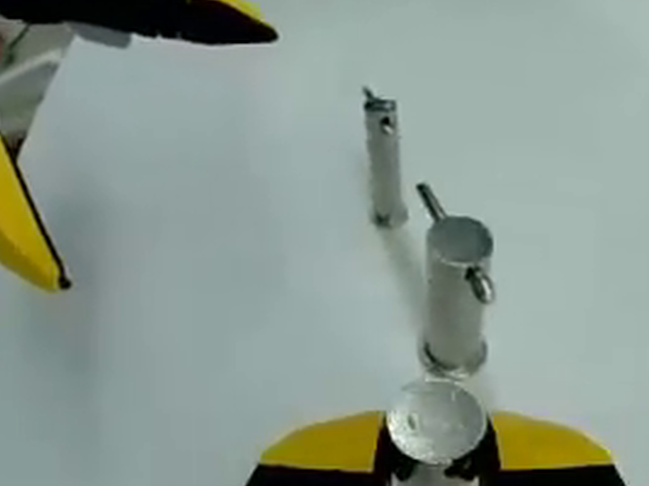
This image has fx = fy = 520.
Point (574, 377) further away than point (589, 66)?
No
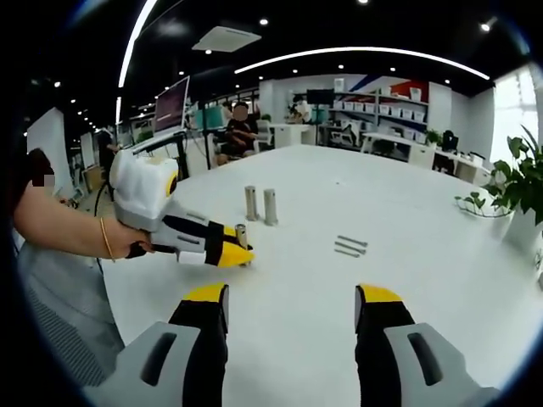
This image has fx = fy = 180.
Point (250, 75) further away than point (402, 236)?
Yes
